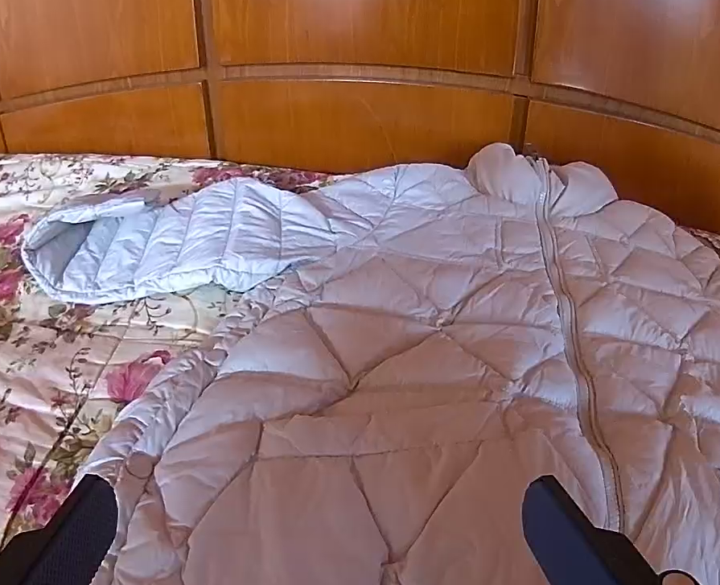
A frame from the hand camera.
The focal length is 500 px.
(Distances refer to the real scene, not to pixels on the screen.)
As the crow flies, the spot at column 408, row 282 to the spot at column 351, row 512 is 216 millimetres.
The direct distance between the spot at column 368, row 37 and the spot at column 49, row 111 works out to 485 millimetres.
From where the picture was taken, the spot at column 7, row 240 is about 500 millimetres away.
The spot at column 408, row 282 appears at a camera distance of 390 millimetres.
